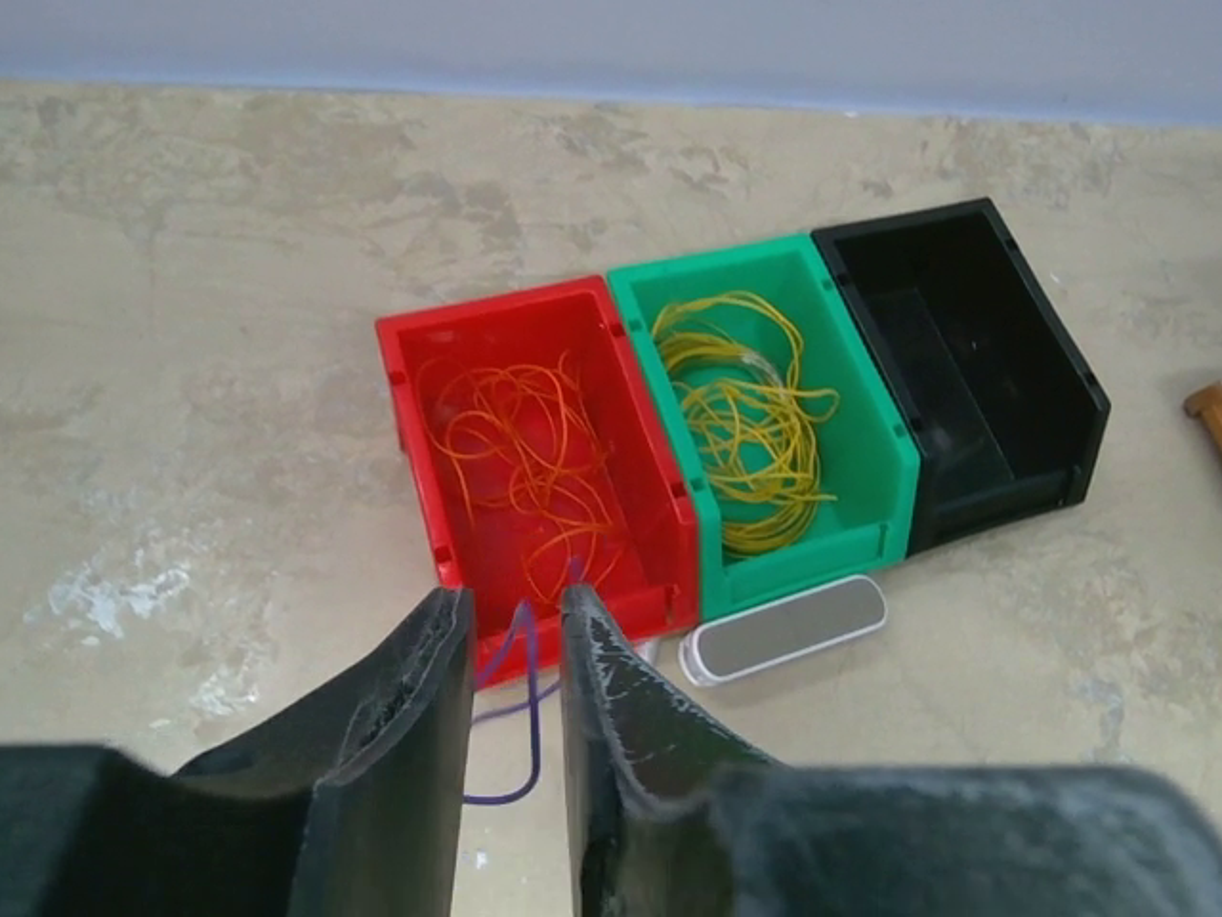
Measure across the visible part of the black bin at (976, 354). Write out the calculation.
Real size ≈ 18.1 cm
Opposite edges: (927, 210), (1021, 517)
Size in the image = √((1021 − 927)² + (517 − 210)²) = 321 px
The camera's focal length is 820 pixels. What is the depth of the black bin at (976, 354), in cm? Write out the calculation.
Depth = focal length × real size / size in the image = 820 × 18.1 / 321 = 46.2 cm
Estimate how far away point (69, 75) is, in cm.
53.2
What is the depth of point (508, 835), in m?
0.40
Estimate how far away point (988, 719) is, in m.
0.44
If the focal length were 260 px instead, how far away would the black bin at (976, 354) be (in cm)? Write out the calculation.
Depth = focal length × real size / size in the image = 260 × 18.1 / 321 = 14.7 cm
